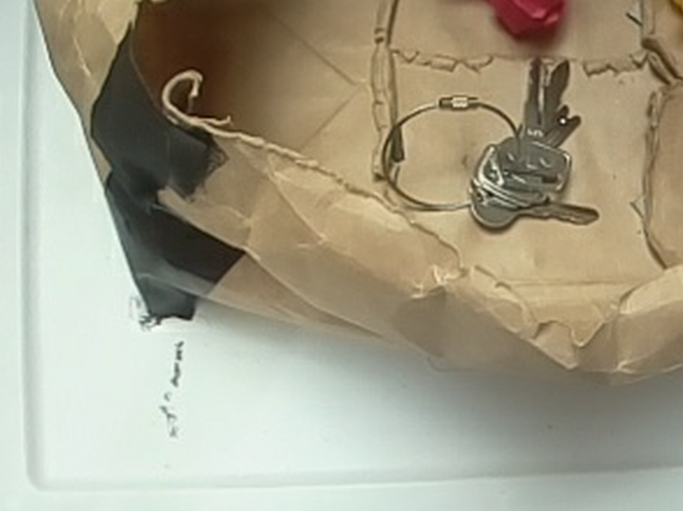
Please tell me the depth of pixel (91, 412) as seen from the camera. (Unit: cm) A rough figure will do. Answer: 30 cm
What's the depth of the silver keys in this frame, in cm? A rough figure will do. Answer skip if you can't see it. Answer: 30 cm
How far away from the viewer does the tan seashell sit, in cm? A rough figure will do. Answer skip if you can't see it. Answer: skip
